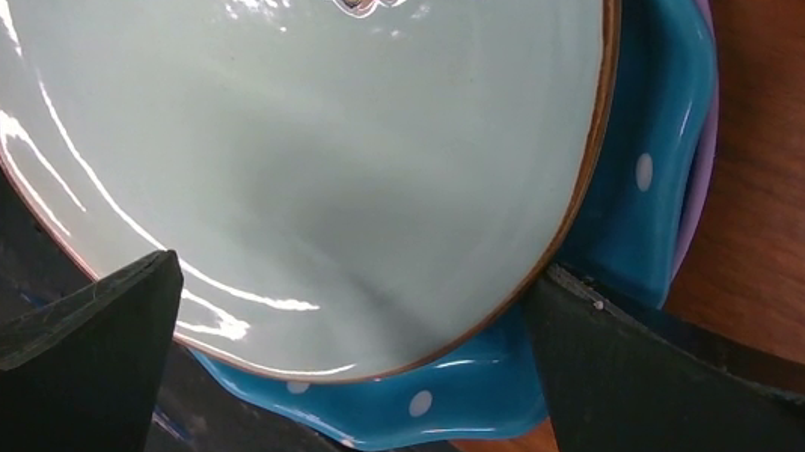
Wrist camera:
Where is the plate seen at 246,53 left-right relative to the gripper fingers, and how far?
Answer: 0.027 m to the left
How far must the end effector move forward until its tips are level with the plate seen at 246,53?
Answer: approximately 0.050 m
